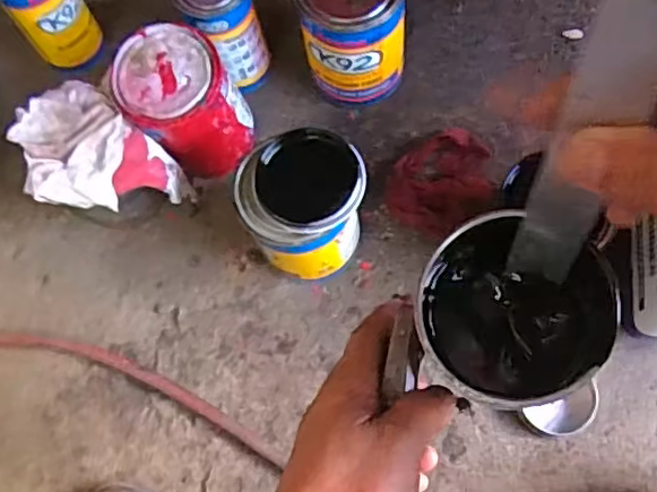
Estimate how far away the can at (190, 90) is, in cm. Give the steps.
Opposite edges: (123, 40), (249, 151)
Actual span ≈ 16.9 cm
Span in the image = √((249 - 123)² + (151 - 40)²) = 168 px
Focal length ≈ 670 px
Depth = focal length × actual span / span in the image = 670 × 16.9 / 168 = 67.4 cm
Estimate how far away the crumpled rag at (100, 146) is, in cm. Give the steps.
Opposite edges: (49, 89), (176, 204)
Actual span ≈ 16.4 cm
Span in the image = √((176 - 49)² + (204 - 89)²) = 171 px
Depth = focal length × actual span / span in the image = 670 × 16.4 / 171 = 64.3 cm
